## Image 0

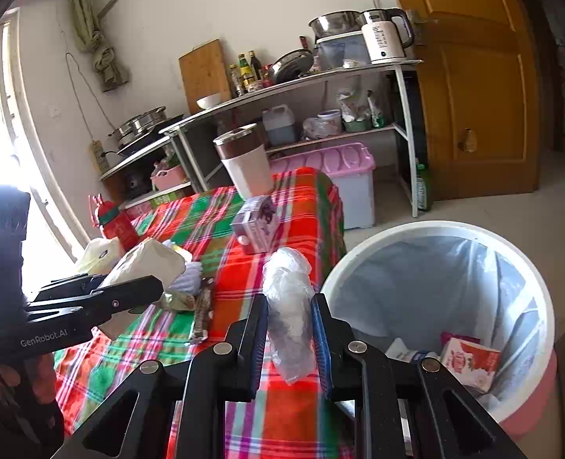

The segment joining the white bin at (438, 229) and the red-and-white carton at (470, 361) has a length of 16.2 centimetres.
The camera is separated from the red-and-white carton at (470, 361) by 17.3 centimetres.
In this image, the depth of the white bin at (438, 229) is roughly 25.1 centimetres.
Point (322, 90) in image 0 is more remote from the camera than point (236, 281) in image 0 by 91.5 centimetres.
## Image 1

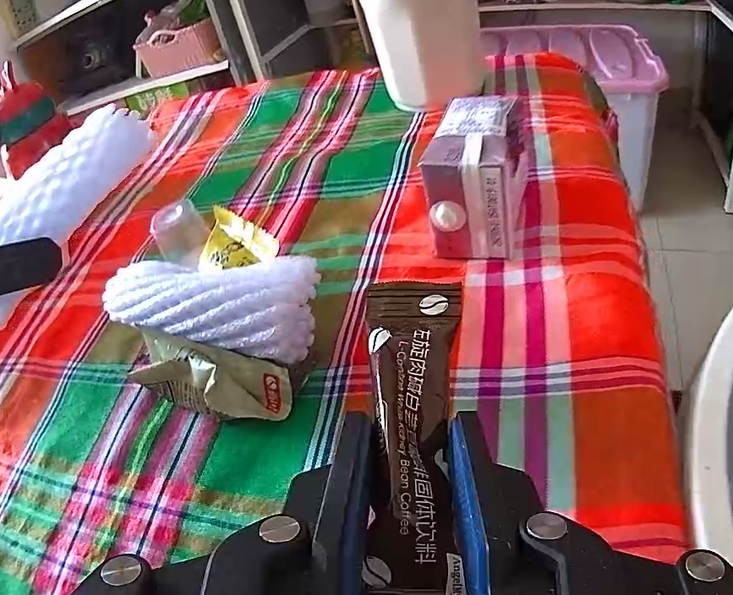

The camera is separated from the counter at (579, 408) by 16.7 centimetres.
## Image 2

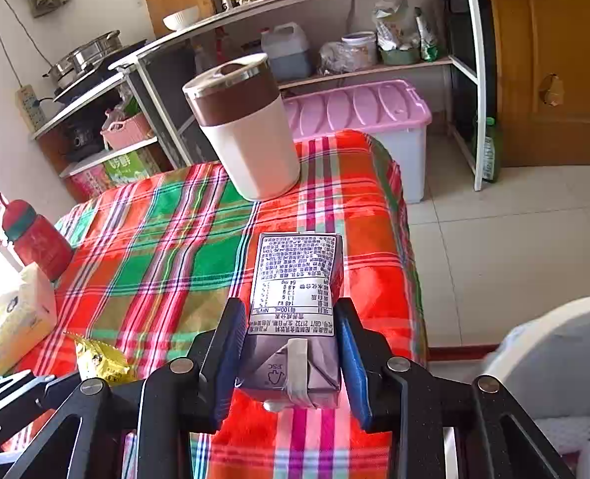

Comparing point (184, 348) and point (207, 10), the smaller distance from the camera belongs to point (184, 348).
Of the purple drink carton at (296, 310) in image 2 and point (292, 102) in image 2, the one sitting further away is point (292, 102) in image 2.
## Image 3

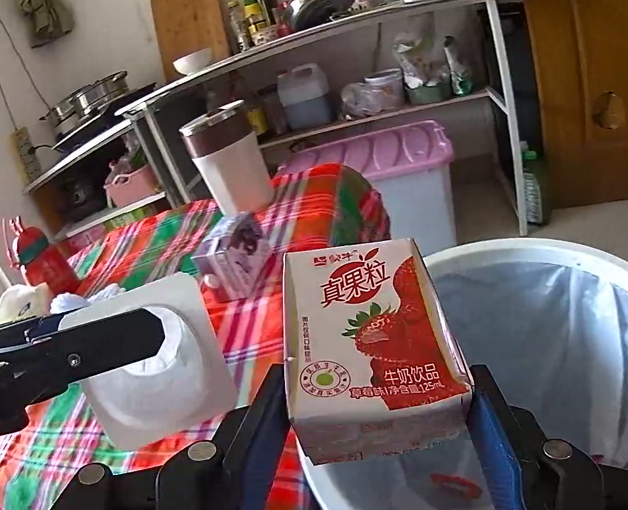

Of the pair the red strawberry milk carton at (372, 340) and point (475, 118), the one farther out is point (475, 118).
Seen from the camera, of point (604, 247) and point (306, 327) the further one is point (604, 247).
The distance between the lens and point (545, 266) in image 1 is 21.8 centimetres.
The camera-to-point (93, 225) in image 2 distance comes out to 40.2 centimetres.
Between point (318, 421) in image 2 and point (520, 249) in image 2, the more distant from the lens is point (520, 249) in image 2.
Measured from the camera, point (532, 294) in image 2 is 63.0 centimetres away.
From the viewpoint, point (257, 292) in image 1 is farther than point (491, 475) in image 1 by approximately 9.9 centimetres.
